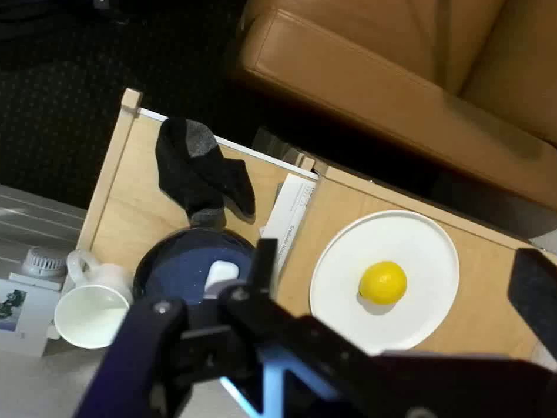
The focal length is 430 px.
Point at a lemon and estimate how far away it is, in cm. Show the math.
Pixel: (384, 278)
Edge pixels: (359, 282), (406, 282)
Size in pixels = 406 - 359 = 47 px
Physical size: about 7.3 cm
Distance = focal length * physical size / size in pixels = 430 * 7.3 / 47 = 66.8 cm
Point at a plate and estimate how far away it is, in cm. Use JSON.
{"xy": [398, 236], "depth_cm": 70.9}
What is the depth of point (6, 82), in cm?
110.3
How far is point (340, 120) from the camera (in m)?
0.706
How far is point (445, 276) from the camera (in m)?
0.746
